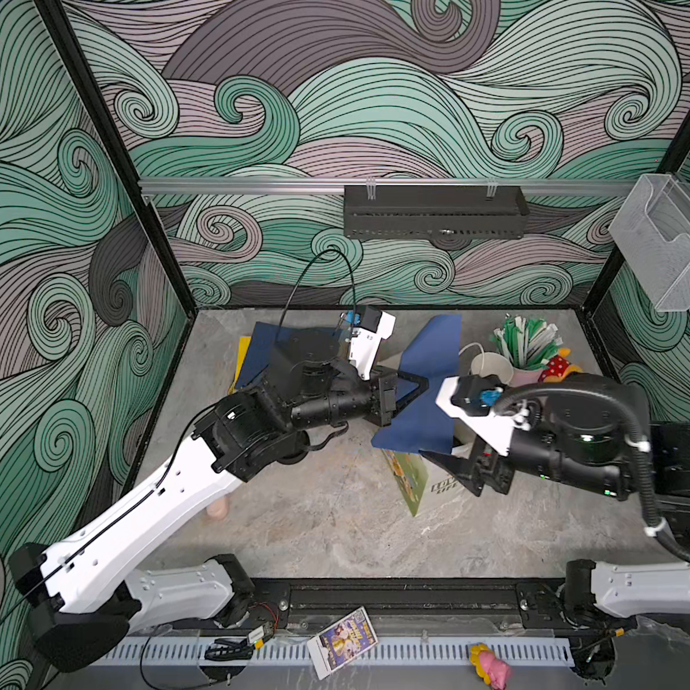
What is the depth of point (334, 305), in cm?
126.7
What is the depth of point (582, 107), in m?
0.855
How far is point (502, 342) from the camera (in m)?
0.909
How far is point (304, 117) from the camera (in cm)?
87.2
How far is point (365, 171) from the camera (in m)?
0.966
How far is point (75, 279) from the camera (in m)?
0.801
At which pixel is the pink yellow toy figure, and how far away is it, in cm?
(493, 670), 66.2 cm
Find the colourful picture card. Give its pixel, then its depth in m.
(341, 642), 0.698 m
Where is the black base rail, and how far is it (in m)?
(489, 603), 0.761 m
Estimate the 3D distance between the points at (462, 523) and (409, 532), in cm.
10.9
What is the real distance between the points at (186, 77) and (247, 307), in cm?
61.3
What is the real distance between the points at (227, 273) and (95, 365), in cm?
43.2
